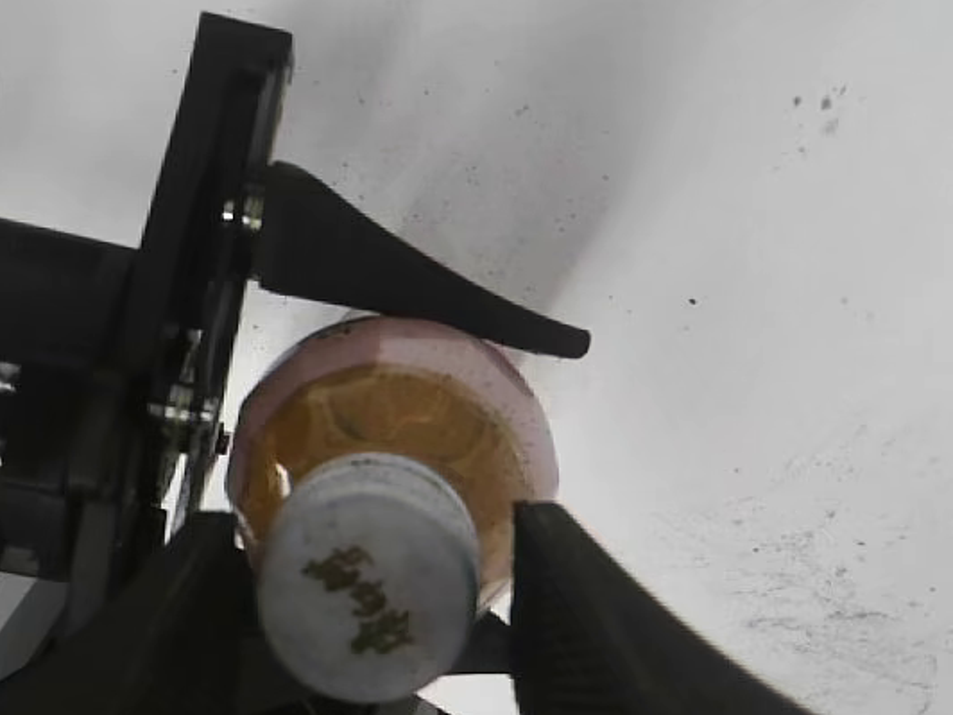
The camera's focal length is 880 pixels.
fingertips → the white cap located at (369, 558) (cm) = 1.8
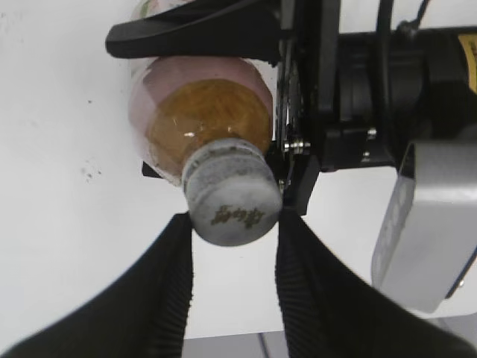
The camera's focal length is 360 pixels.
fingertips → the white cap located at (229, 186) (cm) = 2.2
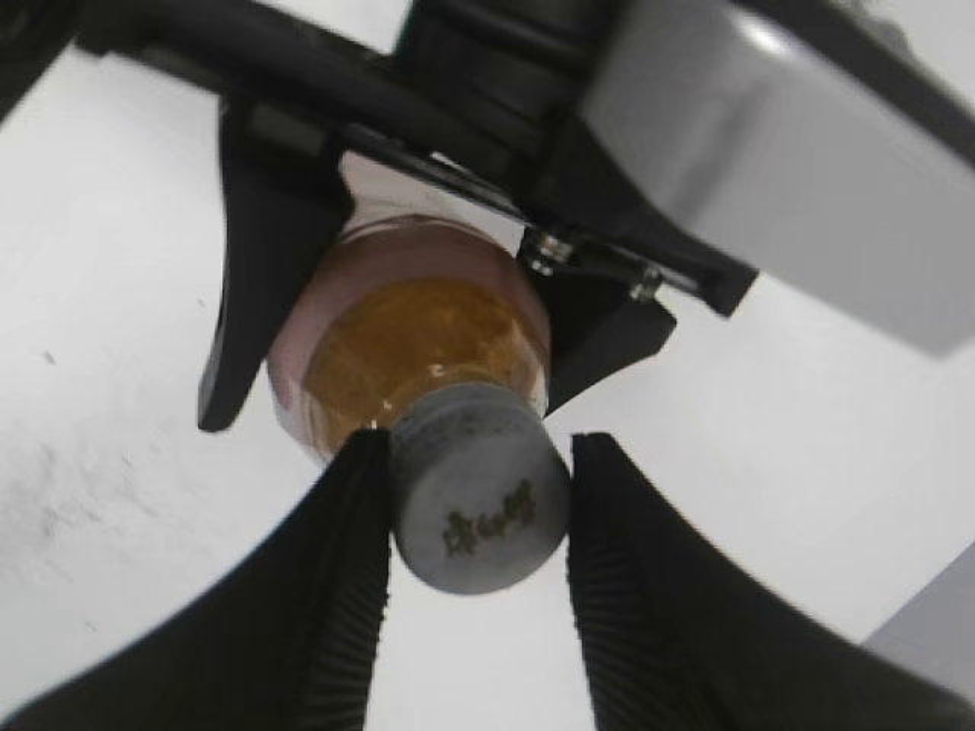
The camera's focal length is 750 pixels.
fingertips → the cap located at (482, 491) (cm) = 1.7
